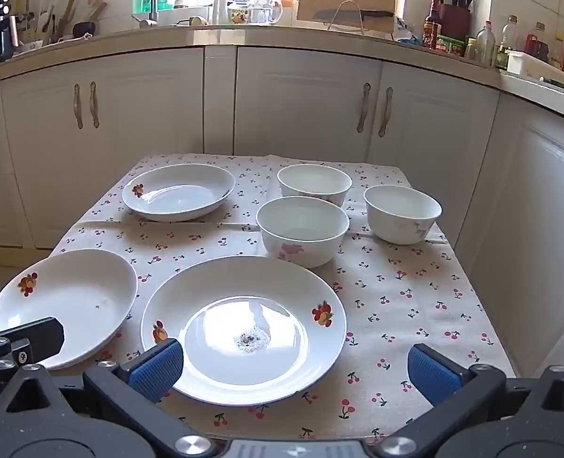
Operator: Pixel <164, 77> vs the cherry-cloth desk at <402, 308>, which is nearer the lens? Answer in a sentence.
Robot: In this photo, of pixel <164, 77> and the cherry-cloth desk at <402, 308>, the one closer to the camera is the cherry-cloth desk at <402, 308>.
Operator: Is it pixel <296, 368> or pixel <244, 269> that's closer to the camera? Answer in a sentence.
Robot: Of the two, pixel <296, 368> and pixel <244, 269>, the one nearest the camera is pixel <296, 368>.
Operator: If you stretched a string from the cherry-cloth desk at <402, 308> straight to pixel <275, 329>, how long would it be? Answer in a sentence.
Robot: The cherry-cloth desk at <402, 308> and pixel <275, 329> sit about 141 mm from each other.
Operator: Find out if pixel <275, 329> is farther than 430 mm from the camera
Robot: Nope
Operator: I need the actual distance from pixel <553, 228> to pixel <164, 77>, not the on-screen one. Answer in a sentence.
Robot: The actual distance between pixel <553, 228> and pixel <164, 77> is close to 1050 mm.
